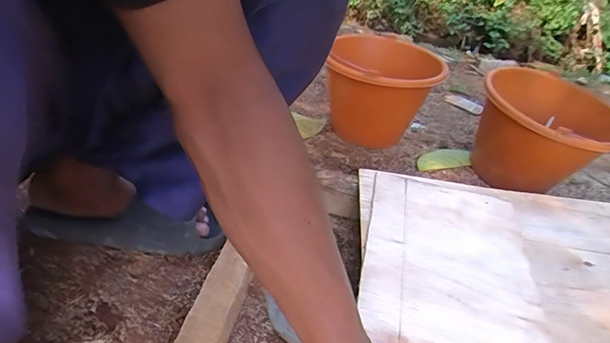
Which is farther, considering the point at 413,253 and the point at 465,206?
the point at 465,206

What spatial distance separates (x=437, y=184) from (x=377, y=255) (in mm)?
197

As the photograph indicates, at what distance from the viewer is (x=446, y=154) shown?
75.7cm

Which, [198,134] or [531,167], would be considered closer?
[198,134]

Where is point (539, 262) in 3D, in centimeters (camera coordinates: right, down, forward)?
(29.6, 11.5, 47.8)

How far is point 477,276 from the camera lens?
1.482 ft

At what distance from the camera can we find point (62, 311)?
1.376 feet

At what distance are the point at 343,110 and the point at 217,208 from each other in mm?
480

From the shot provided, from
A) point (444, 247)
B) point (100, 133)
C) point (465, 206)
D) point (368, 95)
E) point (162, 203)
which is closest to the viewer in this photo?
point (100, 133)

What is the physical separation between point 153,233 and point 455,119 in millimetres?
736

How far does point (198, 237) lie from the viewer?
485 millimetres

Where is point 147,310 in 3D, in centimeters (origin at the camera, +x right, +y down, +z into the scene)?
(-18.2, 16.0, 43.8)

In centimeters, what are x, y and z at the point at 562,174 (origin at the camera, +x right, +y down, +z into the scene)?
(47.0, 0.5, 69.1)

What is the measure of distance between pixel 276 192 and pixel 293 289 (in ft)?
0.236

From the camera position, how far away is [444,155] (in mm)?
753

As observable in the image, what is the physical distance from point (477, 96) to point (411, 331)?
2.599 ft

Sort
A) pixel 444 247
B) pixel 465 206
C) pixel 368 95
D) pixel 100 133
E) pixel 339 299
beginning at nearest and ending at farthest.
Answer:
1. pixel 339 299
2. pixel 100 133
3. pixel 444 247
4. pixel 465 206
5. pixel 368 95

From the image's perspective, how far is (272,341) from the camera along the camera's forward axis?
0.434m

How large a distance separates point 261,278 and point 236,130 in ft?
0.359

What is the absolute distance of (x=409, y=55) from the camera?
754mm

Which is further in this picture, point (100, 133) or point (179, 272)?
point (179, 272)

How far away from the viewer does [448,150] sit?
30.06 inches

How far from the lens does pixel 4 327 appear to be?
0.902ft
